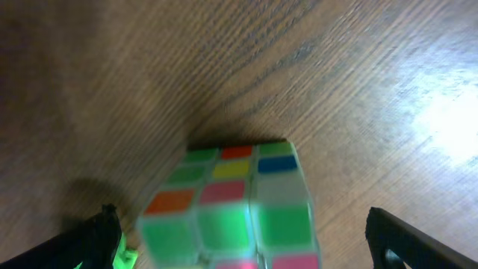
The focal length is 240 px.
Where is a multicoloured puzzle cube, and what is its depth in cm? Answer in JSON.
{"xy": [226, 220], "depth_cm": 7.7}
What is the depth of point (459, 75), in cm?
11.2
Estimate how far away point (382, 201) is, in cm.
13.2
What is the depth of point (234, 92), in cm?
12.0
